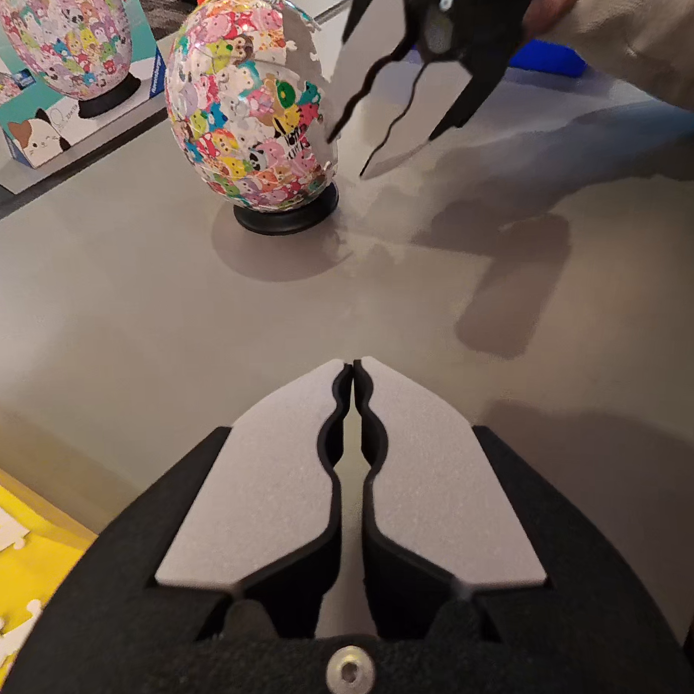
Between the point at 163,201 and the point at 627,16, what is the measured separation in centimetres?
37.4

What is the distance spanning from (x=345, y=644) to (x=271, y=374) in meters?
0.223

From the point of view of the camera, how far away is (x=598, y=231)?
1.018ft

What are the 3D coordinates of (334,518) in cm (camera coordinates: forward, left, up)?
(7.0, 0.2, -3.2)

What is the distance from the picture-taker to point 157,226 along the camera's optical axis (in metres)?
0.371

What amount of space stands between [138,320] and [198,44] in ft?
0.574

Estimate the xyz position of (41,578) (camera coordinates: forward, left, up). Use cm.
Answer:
(19.8, 15.6, -12.0)

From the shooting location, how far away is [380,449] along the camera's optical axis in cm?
8.9

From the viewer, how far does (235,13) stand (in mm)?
256

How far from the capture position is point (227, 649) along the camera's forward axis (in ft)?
0.154

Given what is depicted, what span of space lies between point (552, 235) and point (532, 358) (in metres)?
0.116

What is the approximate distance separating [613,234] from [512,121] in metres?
0.170

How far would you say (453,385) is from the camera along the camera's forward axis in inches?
9.64

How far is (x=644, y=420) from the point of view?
0.218 meters

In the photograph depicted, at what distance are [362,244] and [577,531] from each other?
0.286m

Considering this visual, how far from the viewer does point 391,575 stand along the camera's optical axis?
0.216ft

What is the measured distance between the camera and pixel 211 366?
273mm

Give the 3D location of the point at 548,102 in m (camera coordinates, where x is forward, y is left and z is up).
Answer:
(0.421, -0.198, 0.232)
